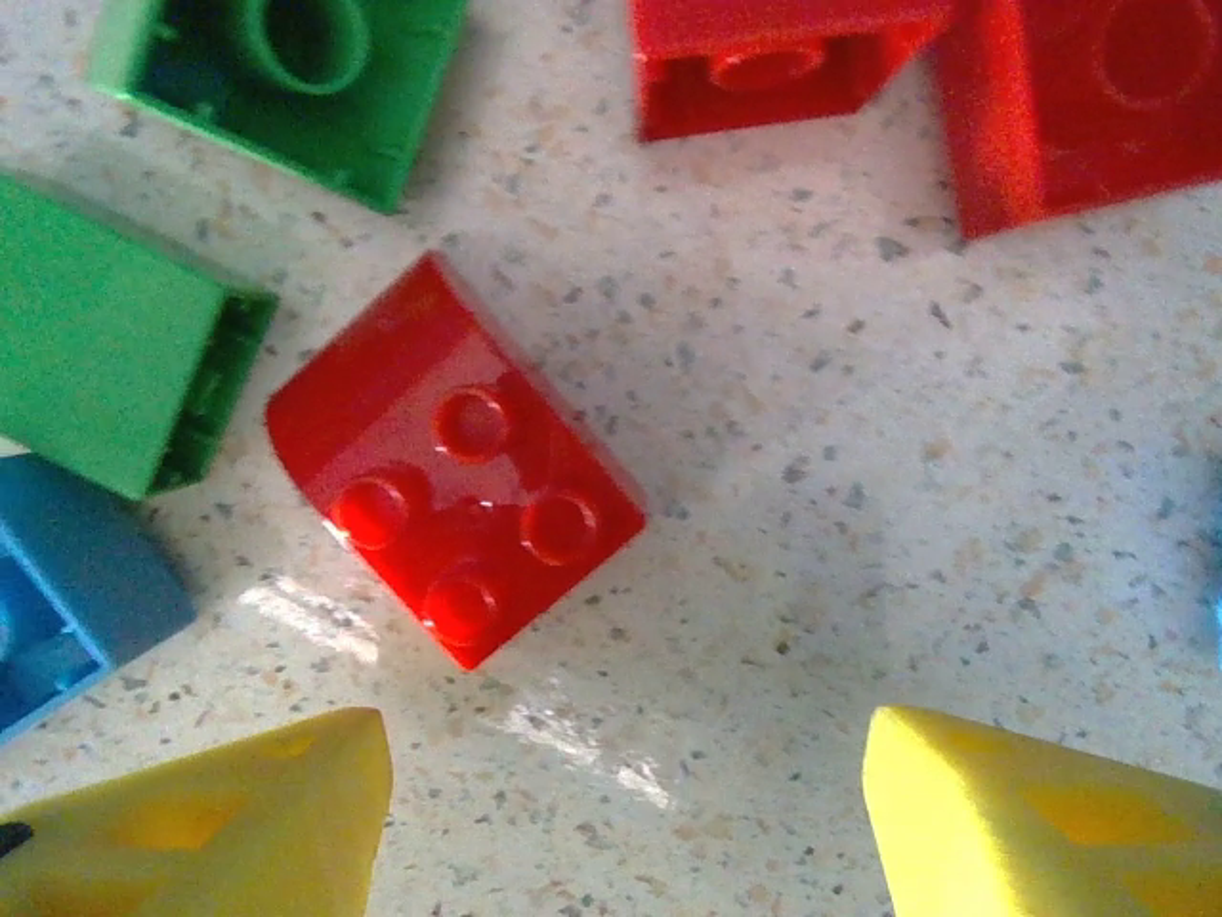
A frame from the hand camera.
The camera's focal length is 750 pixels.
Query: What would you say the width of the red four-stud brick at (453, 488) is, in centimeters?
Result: 3.1 centimeters.
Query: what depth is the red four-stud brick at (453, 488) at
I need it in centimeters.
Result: 9.1 centimeters.
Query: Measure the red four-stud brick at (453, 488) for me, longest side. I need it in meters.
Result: 0.045 meters.
